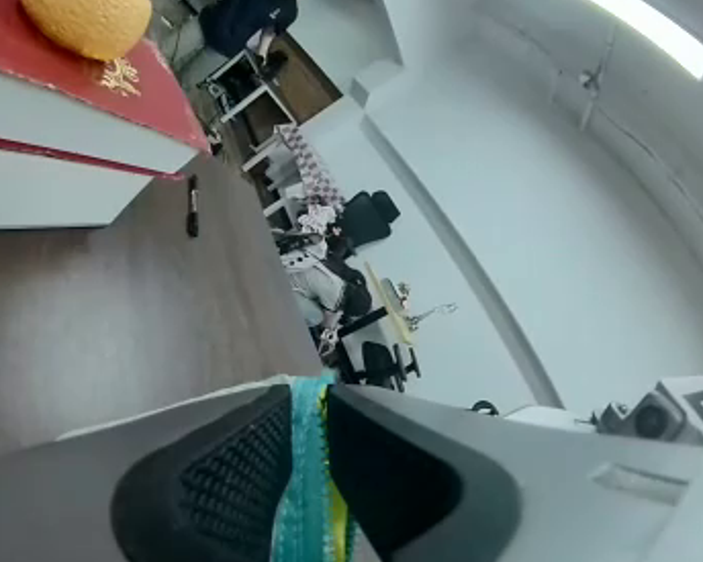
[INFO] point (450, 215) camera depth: 261.5 centimetres
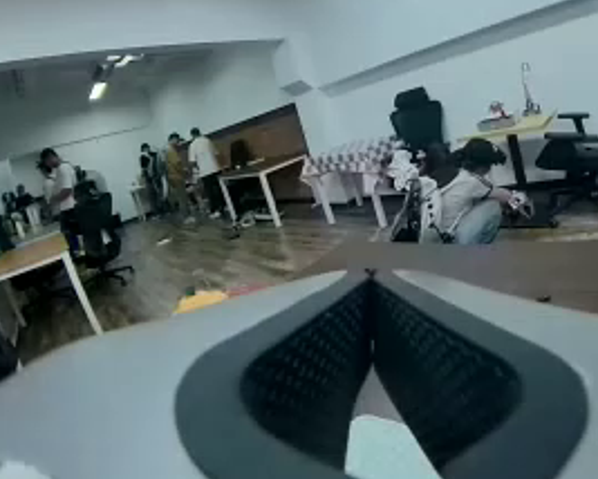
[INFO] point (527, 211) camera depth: 181.0 centimetres
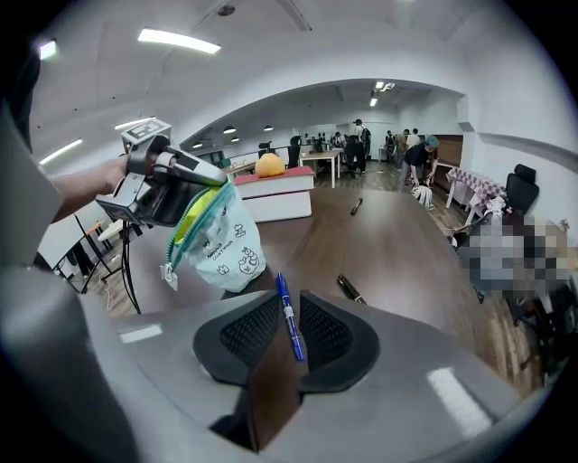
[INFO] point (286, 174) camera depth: 38.4 centimetres
